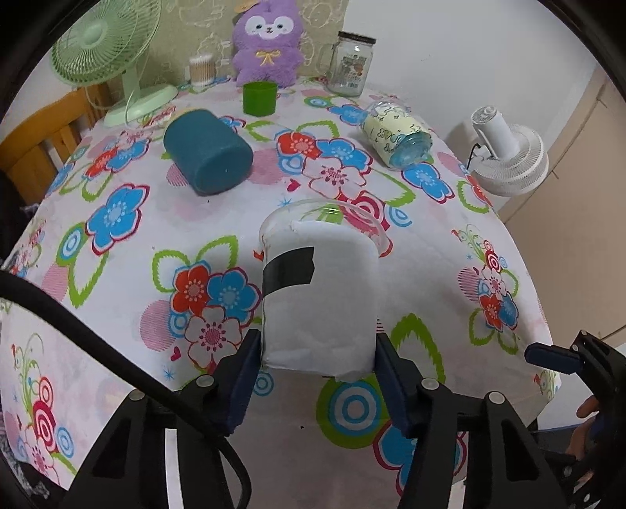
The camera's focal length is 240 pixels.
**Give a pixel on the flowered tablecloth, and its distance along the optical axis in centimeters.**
[117, 243], 17 cm

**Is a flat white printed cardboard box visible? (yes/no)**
no

